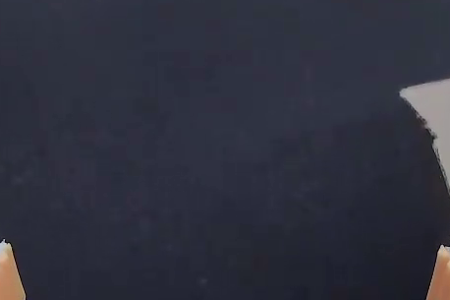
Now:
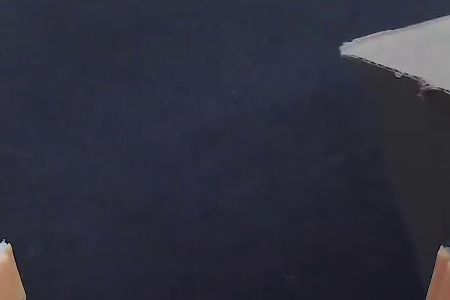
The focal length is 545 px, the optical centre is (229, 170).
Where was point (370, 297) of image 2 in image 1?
[401, 277]
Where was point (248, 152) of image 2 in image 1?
[315, 161]
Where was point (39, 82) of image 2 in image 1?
[145, 87]
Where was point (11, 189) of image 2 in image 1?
[121, 172]
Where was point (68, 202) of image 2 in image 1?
[171, 186]
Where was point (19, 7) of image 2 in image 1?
[122, 20]
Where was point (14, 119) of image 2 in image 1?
[123, 116]
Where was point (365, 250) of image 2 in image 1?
[398, 242]
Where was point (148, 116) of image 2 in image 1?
[238, 125]
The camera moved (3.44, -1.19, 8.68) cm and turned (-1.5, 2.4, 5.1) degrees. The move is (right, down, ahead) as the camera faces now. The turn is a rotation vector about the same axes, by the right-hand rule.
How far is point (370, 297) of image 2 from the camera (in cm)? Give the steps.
In image 1: (401, 277)
Lens distortion: too large to triangulate
Depth by eye ≈ 26.9 cm
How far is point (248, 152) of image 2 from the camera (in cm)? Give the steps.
In image 1: (315, 161)
Lens distortion: small
Corrected for the turn = (315, 161) rotated by (1.5, -2.4, -5.1) degrees = (290, 140)
Parallax in x = 290 − 248 = 42 px
Pixels from centre = 290 − 229 = 61 px
Depth = (focal length × move right − pixels from centre × move ahead) / parallax = (545 × 3.44 − 61 × 8.68) / 42 = (1874.8 − 529.48) / 42 = 1345.32 / 42 = 32.0 cm
